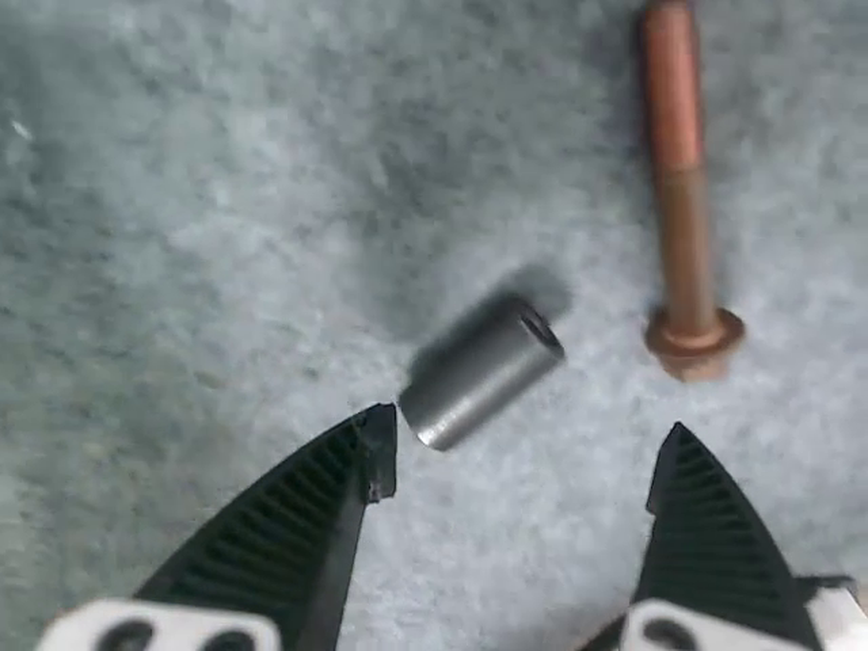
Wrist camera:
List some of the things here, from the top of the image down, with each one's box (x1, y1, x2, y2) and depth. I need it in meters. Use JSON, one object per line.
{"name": "rusty flange bolt", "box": [643, 0, 745, 381], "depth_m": 0.131}
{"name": "dark metal cylinder", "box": [399, 297, 566, 450], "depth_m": 0.123}

